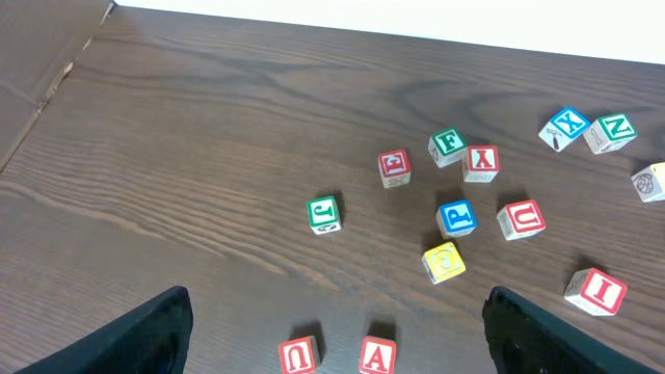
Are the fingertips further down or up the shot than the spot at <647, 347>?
up
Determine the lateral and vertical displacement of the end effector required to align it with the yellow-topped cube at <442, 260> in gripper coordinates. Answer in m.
right by 0.104 meters, down by 0.134 meters
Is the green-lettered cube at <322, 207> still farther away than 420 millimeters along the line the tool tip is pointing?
no
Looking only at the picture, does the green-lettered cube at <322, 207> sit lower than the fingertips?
no
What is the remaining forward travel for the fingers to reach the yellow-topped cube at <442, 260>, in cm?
19.0 centimeters
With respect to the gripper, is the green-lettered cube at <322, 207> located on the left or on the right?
left
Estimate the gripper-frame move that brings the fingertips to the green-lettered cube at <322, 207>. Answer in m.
left by 0.013 meters, down by 0.106 meters, forward by 0.244 meters
